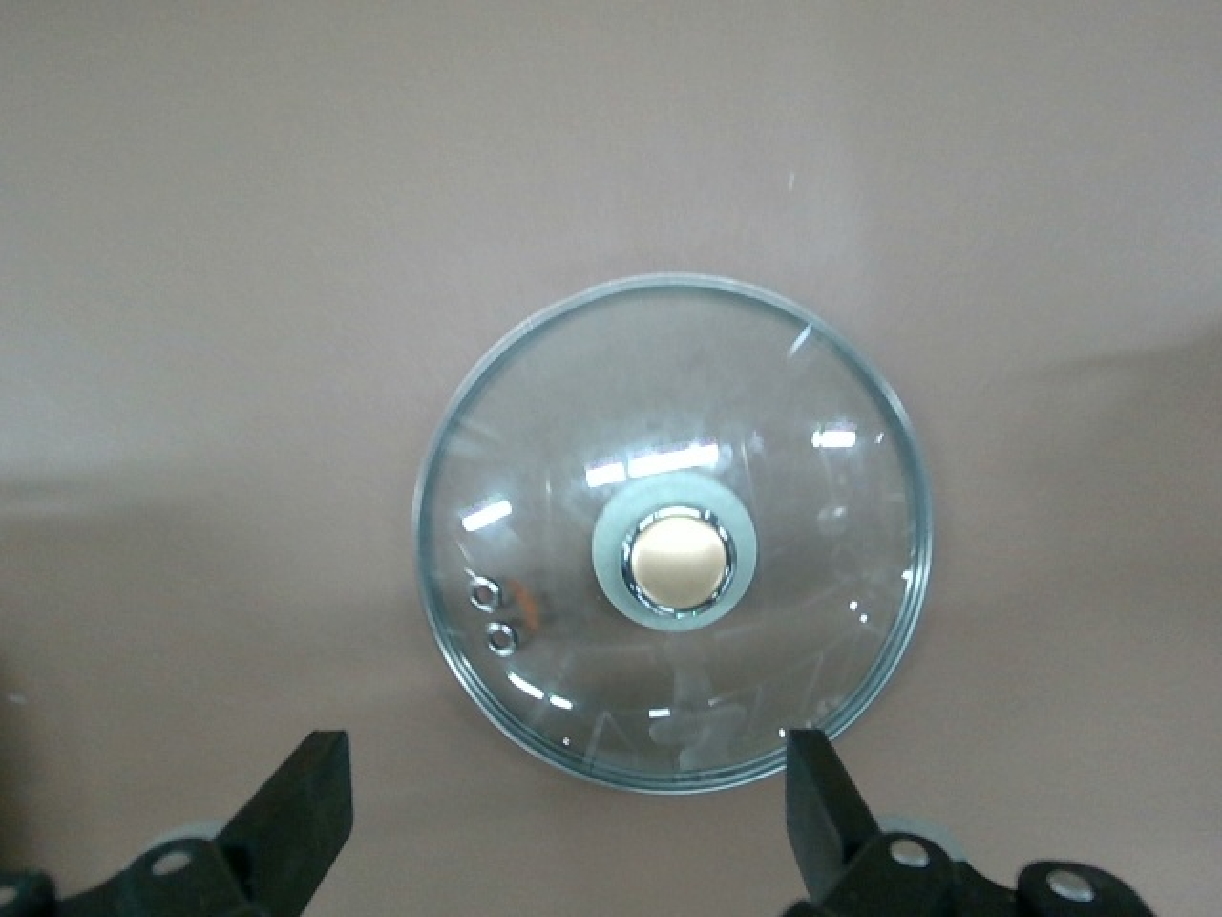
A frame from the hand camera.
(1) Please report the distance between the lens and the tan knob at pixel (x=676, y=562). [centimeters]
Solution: 30.3 cm
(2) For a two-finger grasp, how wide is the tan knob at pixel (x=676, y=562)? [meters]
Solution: 0.041 m
